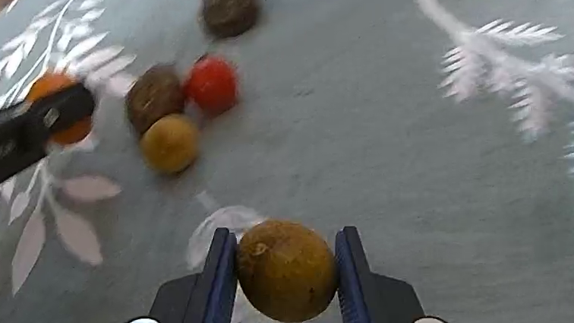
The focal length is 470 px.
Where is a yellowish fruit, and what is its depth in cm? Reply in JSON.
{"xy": [283, 264], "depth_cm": 10.8}
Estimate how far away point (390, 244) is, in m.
0.172
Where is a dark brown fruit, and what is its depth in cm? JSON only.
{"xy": [228, 6], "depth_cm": 29.9}
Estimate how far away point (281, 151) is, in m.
0.222
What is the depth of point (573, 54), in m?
0.217
